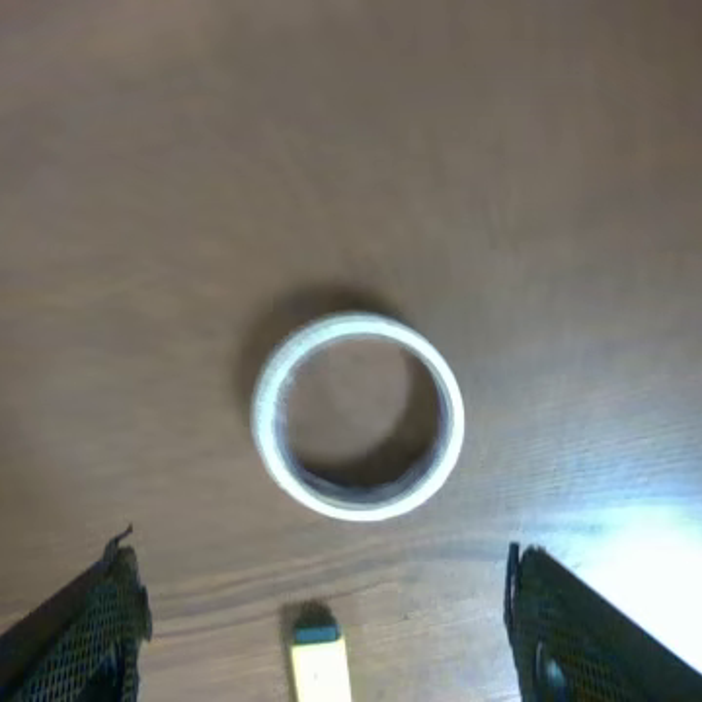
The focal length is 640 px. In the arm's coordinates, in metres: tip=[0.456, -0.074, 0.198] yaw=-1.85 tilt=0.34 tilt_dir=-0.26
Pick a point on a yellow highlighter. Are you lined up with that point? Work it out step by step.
Yellow highlighter: pixel (320, 656)
Spot straight below the gripper: (335, 385)
Error right in the image ≈ -0.006 m
Error up in the image ≈ -0.130 m
Image right, in the arm's axes = (cos(yaw), sin(yaw)) = (cos(-1.85), sin(-1.85)) = (-0.276, -0.961)
Image up, in the arm's axes = (-sin(yaw), cos(yaw)) = (0.961, -0.276)
Move = error right · image right + error up · image up = -0.006 · (-0.276, -0.961) + (-0.130) · (0.961, -0.276) = (-0.123, 0.042) m
Target = tip + move = (0.456, -0.074) + (-0.123, 0.042) = (0.333, -0.032) m
Length of the move = √((-0.123)² + 0.042²) = 0.130 m
Lined up (within 0.02 m)? 0.130 ≥ 0.02, so no
